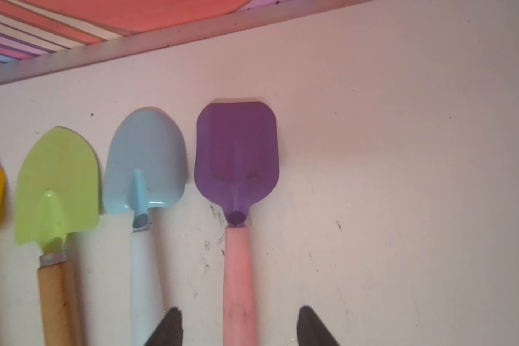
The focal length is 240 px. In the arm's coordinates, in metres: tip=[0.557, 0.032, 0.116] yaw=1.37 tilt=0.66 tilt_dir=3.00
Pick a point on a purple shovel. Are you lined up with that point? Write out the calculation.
Purple shovel: pixel (237, 155)
Spot straight below the gripper: (244, 283)
Offset right in the picture ≈ -0.005 m
Offset up in the picture ≈ 0.087 m
Picture right, in the arm's axes = (cos(yaw), sin(yaw)) = (cos(1.37), sin(1.37)) = (0.199, 0.980)
Picture up, in the arm's axes = (-sin(yaw), cos(yaw)) = (-0.980, 0.199)
Move = offset right × picture right + offset up × picture up = -0.005 × (0.199, 0.980) + 0.087 × (-0.980, 0.199) = (-0.086, 0.012) m
Target = tip + move = (0.557, 0.032) + (-0.086, 0.012) = (0.471, 0.044) m
Length of the move = √((-0.086)² + 0.012²) = 0.087 m
Lined up (within 0.02 m)? 0.087 ≥ 0.02, so no
